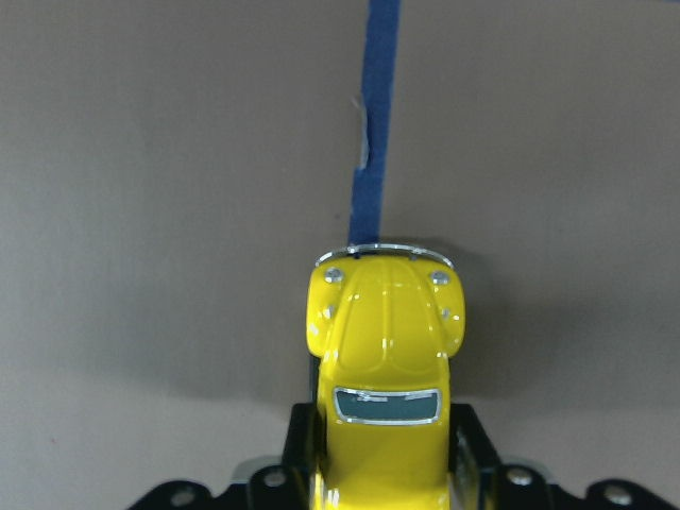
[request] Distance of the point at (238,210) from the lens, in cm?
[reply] 15.7 centimetres
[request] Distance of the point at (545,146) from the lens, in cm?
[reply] 15.6 centimetres
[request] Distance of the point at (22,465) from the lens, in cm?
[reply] 17.0 centimetres
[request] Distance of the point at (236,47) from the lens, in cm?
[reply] 14.9 centimetres
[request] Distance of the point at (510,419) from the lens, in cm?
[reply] 17.1 centimetres
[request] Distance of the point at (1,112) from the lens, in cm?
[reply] 15.1 centimetres
